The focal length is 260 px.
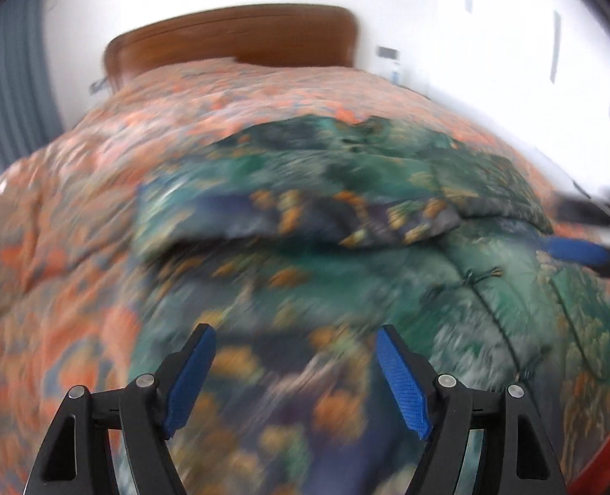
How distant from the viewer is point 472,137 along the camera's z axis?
0.55m

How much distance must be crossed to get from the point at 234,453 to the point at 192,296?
0.11 metres

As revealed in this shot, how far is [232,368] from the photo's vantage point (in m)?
0.13

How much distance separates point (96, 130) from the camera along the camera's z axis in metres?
0.66

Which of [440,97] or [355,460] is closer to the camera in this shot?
[355,460]

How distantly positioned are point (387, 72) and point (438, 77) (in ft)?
1.67

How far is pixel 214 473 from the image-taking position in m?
0.09

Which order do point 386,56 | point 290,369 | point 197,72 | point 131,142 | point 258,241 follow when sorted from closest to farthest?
point 290,369
point 258,241
point 131,142
point 197,72
point 386,56

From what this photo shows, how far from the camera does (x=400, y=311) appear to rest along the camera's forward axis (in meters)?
0.16

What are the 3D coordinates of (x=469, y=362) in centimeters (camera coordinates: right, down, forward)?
(10.5, 7.1, 12.7)

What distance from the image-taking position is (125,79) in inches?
47.55

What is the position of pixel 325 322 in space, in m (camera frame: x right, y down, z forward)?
(0.013, 0.046, 0.155)

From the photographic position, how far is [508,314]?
0.491ft

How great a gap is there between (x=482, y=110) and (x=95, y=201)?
89.38 inches

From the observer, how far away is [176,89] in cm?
98.1

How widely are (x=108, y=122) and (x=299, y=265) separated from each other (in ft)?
3.46

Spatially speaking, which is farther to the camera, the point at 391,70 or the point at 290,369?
the point at 391,70

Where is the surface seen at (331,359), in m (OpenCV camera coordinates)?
(0.016, 0.063, 0.136)

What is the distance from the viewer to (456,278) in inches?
7.26

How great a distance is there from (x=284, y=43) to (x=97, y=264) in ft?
6.11

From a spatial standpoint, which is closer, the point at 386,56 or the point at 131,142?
the point at 131,142

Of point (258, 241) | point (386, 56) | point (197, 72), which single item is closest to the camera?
point (258, 241)

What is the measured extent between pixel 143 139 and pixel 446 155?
1.980 ft
